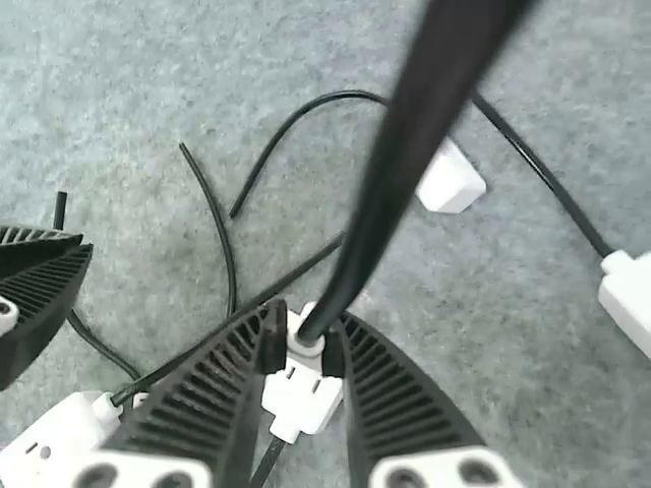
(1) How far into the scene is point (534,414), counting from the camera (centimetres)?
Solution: 19.6
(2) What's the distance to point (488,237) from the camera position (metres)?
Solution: 0.226
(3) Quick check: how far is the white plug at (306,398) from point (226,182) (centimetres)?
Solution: 13.7
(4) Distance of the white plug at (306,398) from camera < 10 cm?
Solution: no
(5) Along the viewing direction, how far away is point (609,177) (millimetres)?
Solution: 225
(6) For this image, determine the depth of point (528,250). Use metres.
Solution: 0.221
